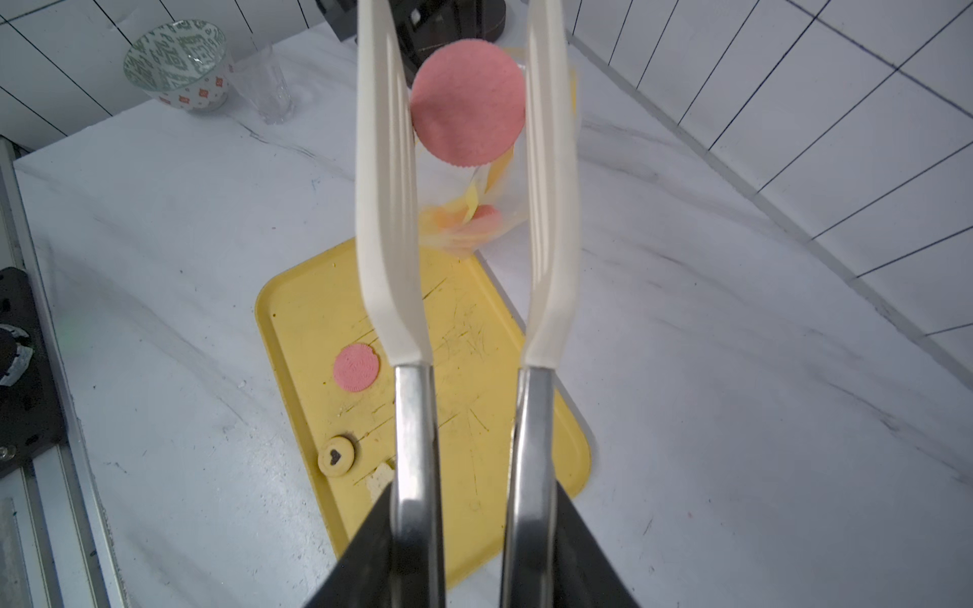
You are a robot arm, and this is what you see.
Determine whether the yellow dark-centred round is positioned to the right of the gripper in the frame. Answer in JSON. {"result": false}
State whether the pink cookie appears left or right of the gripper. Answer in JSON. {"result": "left"}
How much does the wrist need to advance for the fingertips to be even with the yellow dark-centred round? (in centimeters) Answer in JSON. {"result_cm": 14.4}
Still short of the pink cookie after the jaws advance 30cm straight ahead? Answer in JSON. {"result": false}
